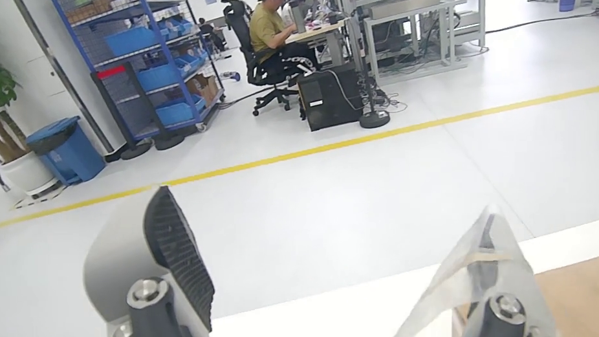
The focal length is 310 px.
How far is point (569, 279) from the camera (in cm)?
23.8
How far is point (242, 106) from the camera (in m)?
3.82
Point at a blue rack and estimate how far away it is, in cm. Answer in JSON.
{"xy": [123, 10], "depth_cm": 256.4}
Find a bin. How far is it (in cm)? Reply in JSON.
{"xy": [61, 145], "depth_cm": 260.7}
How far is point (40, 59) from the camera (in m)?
2.46
